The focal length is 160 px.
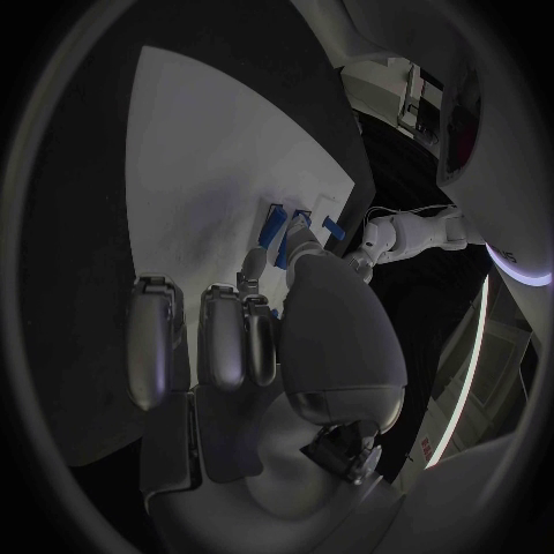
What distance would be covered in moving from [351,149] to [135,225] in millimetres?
320

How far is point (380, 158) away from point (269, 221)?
4.699 feet

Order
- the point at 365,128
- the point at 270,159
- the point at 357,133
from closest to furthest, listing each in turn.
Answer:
the point at 270,159
the point at 357,133
the point at 365,128

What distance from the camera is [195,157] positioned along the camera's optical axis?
0.275 feet

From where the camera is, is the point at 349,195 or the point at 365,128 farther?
the point at 365,128

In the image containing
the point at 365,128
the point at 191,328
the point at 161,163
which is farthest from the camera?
the point at 365,128

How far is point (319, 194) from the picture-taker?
224mm

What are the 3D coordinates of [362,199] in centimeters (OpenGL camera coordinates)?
(30.8, 21.4, -45.6)

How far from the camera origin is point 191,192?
0.095m

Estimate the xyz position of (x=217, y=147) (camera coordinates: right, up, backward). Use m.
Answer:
(-0.039, 0.073, -0.091)

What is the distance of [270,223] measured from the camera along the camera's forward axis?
0.149 metres

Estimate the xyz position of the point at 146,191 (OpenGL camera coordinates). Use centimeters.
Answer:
(-7.8, 4.2, -7.1)

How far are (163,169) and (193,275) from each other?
83 millimetres

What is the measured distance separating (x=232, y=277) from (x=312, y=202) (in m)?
0.147

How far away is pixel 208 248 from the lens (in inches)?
5.30

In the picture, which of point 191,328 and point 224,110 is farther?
point 191,328

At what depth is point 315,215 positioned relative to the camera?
0.240 meters

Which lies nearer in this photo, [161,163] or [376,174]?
[161,163]

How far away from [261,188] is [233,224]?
0.128 ft

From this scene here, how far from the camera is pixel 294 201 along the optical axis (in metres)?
0.190

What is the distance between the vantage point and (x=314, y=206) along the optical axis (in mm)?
231

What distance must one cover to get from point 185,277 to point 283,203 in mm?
126

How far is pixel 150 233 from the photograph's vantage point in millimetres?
86
